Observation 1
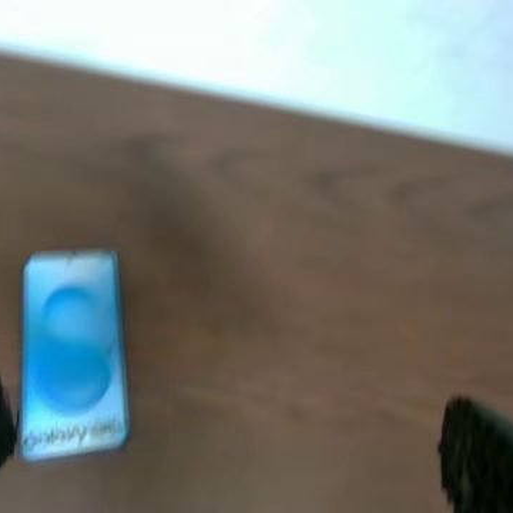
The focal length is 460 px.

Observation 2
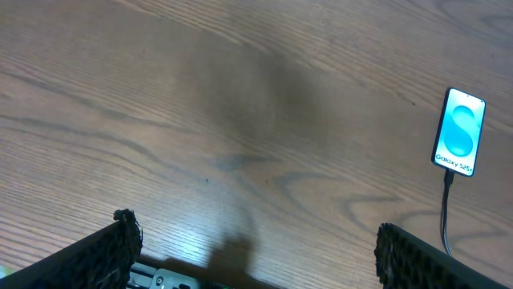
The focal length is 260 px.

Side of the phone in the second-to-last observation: left.
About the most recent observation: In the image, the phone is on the right.
